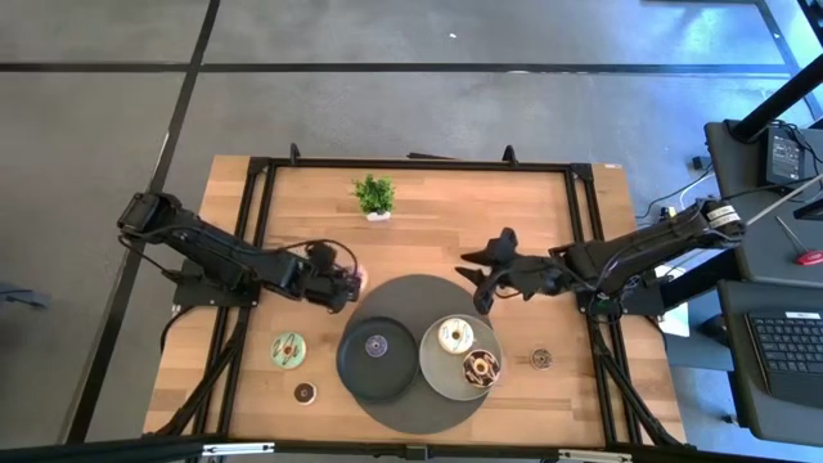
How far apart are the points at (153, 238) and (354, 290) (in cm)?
38.9
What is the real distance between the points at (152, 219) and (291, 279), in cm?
25.5
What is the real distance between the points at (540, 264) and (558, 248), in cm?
7.4
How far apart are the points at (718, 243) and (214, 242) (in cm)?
85.6
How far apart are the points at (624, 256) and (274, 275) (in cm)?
61.5
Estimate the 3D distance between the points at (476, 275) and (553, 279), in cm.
15.2
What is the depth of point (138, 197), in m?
0.70
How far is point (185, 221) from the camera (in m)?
0.68
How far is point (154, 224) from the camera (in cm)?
70.6
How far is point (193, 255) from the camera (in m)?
0.81
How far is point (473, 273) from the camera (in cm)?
81.2
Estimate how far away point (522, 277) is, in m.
0.68
